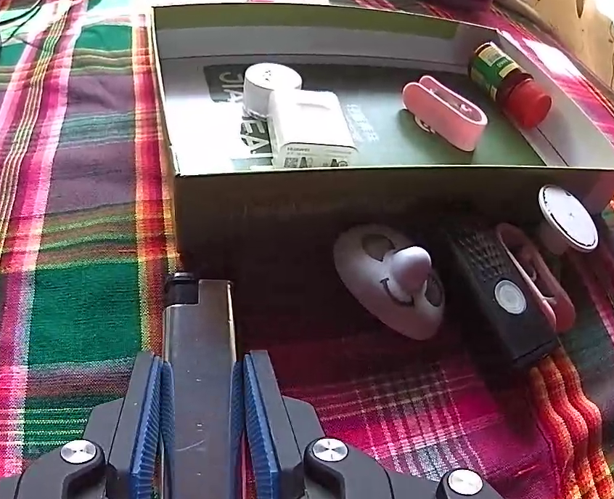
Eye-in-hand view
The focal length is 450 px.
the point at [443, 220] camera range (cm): 16
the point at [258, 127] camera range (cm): 20
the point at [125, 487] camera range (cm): 7
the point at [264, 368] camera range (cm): 11
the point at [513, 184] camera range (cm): 17
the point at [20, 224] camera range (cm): 15
